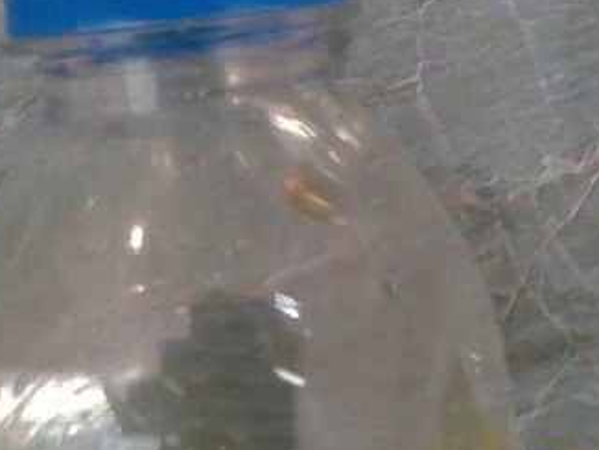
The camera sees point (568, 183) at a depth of 10.6 cm.
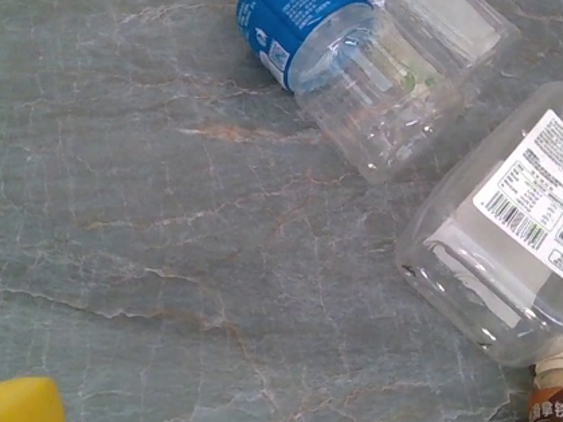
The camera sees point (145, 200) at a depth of 25.6 cm.
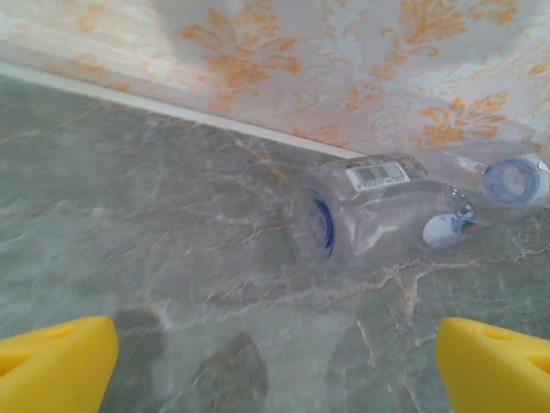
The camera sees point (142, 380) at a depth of 13.3 cm.
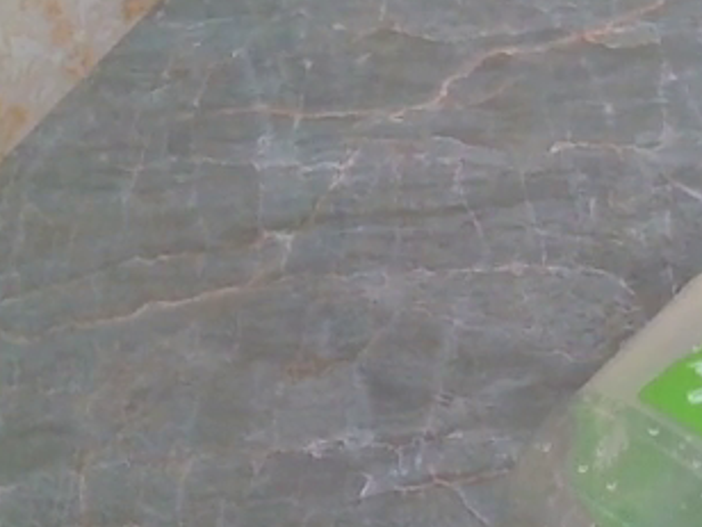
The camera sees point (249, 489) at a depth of 21.3 cm.
